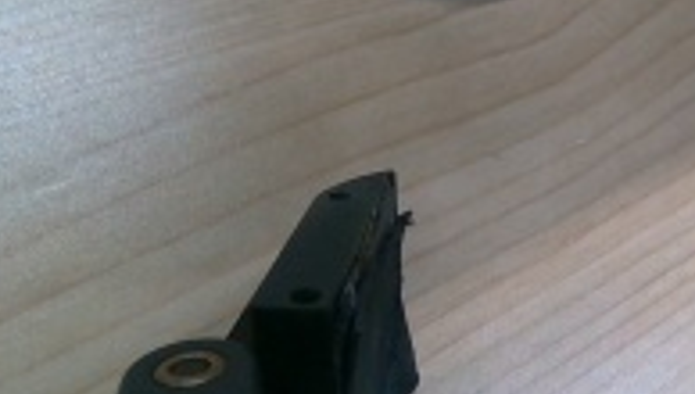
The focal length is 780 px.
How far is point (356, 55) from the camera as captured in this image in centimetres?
13.8

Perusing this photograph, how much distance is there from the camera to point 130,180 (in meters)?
0.125

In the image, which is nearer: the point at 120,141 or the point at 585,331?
the point at 120,141

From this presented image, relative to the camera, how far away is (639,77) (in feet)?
0.512

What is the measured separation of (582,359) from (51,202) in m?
0.096

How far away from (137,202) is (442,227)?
0.166 feet

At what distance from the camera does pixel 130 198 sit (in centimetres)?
12.5

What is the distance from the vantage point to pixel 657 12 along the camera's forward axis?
6.27 inches

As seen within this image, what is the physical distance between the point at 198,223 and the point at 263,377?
0.053m

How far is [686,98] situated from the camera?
159 mm

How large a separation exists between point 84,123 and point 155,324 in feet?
0.104

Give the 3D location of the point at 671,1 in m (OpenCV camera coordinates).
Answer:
(0.070, -0.043, 0.161)

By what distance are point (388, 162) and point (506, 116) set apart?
0.085 ft

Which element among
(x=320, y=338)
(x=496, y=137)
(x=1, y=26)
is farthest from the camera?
(x=496, y=137)

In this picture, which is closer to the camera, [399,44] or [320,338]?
[320,338]

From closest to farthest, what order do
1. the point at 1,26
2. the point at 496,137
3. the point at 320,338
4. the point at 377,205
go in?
the point at 320,338
the point at 377,205
the point at 1,26
the point at 496,137

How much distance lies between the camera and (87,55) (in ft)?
0.411

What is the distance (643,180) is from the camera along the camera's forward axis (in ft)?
0.505

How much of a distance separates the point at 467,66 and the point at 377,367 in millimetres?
73

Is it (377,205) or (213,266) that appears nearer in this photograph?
(377,205)

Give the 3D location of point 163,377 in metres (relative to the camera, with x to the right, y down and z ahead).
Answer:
(-0.016, 0.017, 0.074)

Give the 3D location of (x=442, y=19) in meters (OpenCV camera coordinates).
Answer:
(0.018, -0.033, 0.143)

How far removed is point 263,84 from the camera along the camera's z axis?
0.133 m
